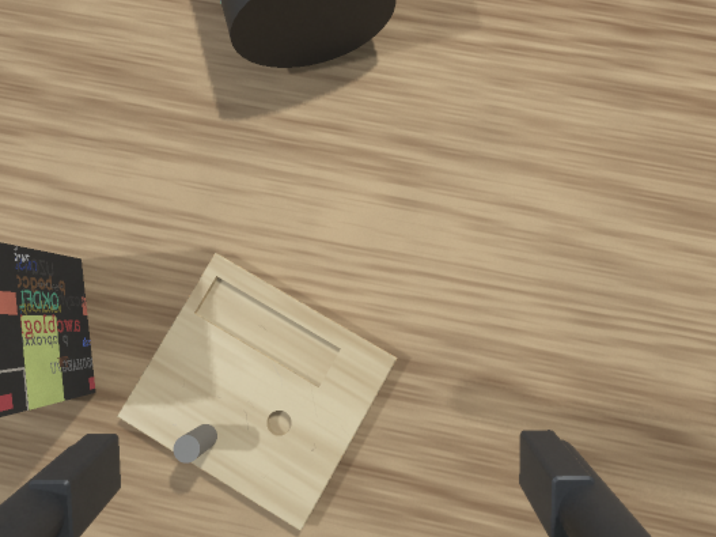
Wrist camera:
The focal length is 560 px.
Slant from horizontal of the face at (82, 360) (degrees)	90°
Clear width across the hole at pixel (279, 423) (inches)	0.4 inches
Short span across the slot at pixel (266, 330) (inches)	0.7 inches
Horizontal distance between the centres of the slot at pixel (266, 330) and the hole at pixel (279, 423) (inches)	1.5 inches
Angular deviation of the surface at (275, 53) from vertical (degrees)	0°
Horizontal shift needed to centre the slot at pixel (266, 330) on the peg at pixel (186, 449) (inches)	2.0 inches
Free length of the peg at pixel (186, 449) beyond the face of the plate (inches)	0.9 inches
